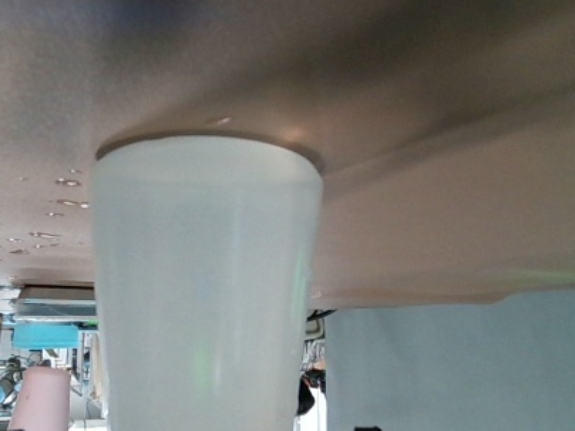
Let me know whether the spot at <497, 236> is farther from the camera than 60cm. No.
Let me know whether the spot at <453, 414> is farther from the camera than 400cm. No.
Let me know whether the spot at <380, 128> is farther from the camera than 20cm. No.
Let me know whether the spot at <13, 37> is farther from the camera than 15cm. No.
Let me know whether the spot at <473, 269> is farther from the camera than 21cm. Yes.
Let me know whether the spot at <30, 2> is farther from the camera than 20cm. No.
